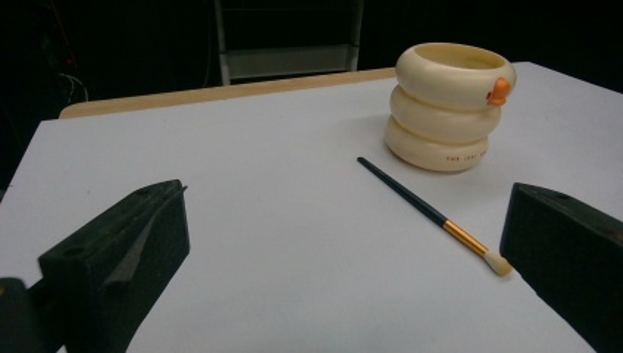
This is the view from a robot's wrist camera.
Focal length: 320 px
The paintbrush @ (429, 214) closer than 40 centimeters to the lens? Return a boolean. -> True
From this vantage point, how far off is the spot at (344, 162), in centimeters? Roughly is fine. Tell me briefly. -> The spot at (344, 162) sits 32 centimeters from the camera.
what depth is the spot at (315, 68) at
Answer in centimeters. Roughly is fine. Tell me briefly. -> The spot at (315, 68) is at a depth of 177 centimeters.
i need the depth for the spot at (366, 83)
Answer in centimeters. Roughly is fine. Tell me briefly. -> Relative to the camera, the spot at (366, 83) sits at a depth of 49 centimeters.
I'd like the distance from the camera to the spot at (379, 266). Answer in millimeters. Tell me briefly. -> From where the picture was taken, the spot at (379, 266) is about 216 millimeters away.
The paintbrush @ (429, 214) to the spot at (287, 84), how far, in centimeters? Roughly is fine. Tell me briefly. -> The straight-line distance between the paintbrush @ (429, 214) and the spot at (287, 84) is 35 centimeters.
